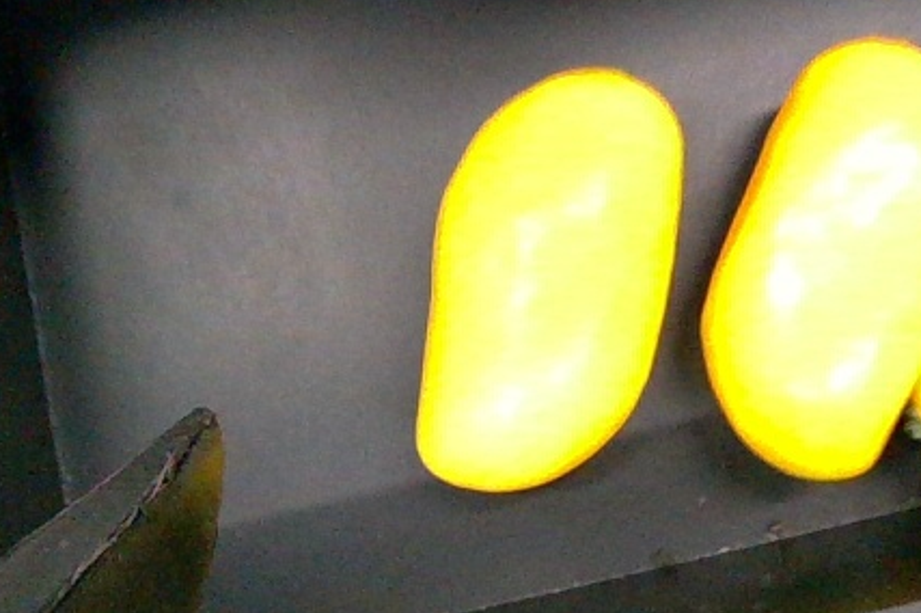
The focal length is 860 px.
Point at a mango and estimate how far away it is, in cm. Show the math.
Position in the image: (555, 277)
Edge pixels: (524, 488), (576, 71)
Span in the image = √((576 - 524)² + (488 - 71)²) = 420 px
Actual span ≈ 9.4 cm
Depth = focal length · actual span / span in the image = 860 · 9.4 / 420 = 19.2 cm
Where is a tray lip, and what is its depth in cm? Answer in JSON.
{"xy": [678, 579], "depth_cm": 19.7}
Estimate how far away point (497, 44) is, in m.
0.223
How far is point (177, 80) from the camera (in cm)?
22.5
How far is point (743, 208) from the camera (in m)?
0.189
